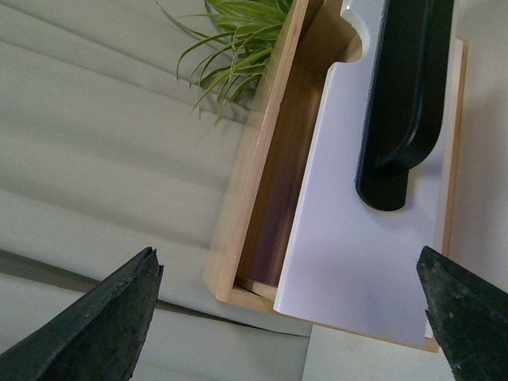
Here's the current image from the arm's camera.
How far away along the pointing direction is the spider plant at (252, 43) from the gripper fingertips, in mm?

The spider plant at (252, 43) is 435mm ahead.

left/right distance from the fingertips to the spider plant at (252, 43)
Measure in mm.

For the spider plant at (252, 43): 11mm left.

